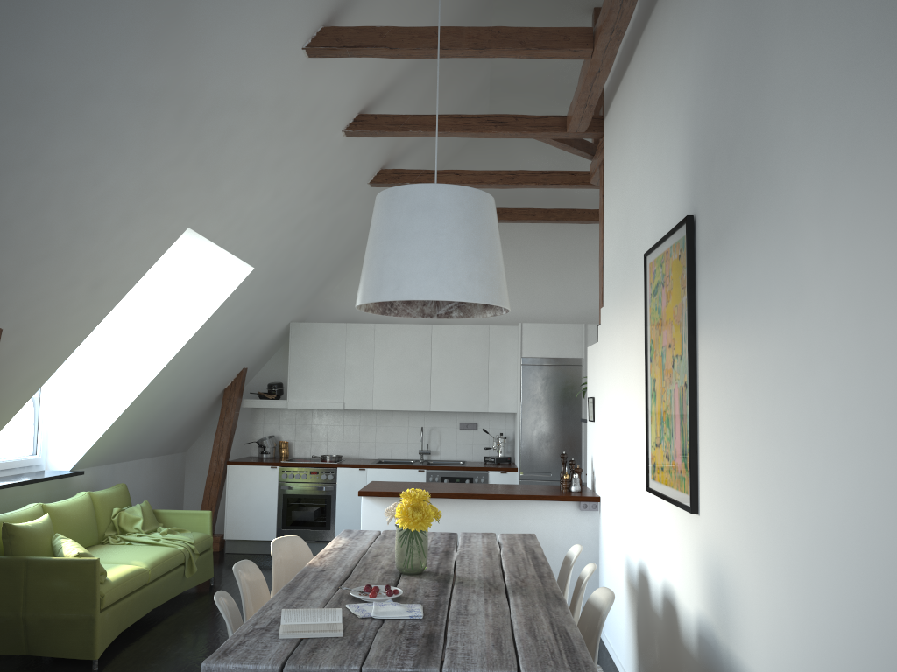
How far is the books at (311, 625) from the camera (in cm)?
259.0
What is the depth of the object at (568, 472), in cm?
574.7
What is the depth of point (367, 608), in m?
2.799
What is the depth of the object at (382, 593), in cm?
299.8
